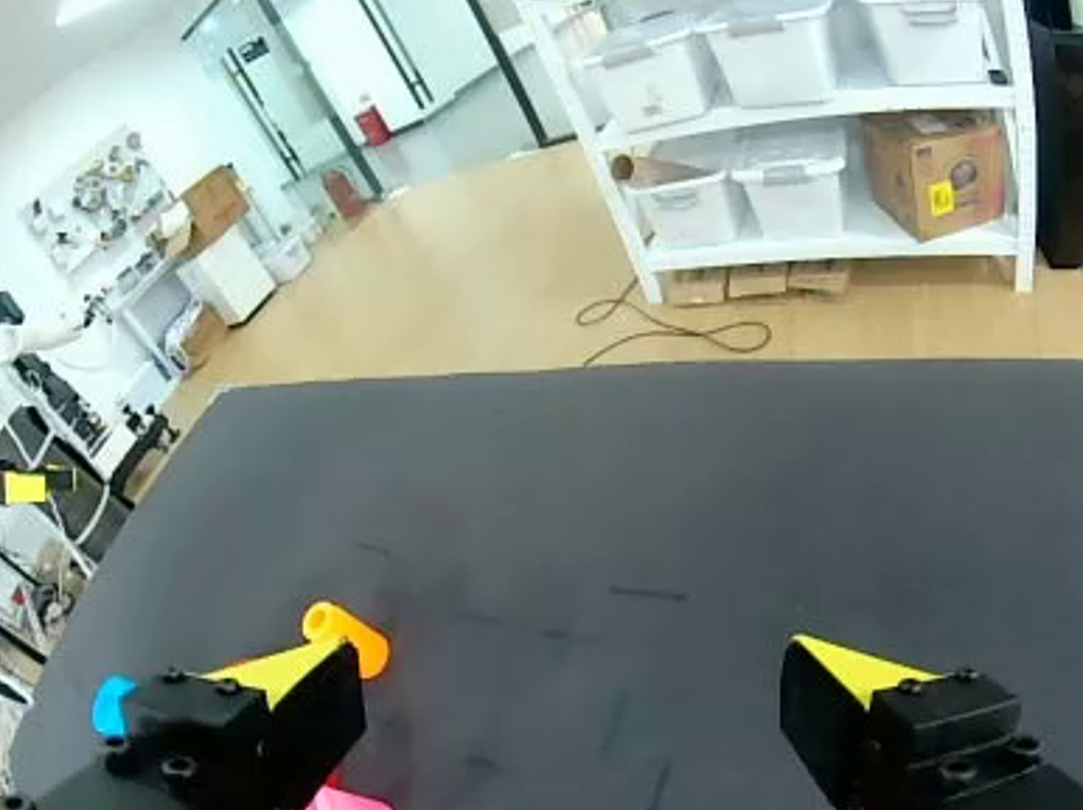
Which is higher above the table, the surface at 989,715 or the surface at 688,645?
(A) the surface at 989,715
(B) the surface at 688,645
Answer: A
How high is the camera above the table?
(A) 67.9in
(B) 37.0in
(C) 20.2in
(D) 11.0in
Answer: D
